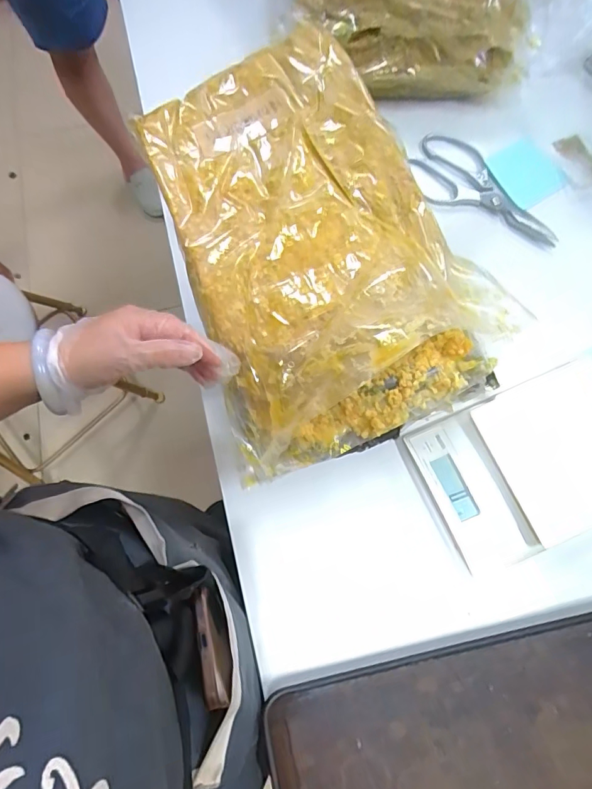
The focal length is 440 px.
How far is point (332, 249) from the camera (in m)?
0.35
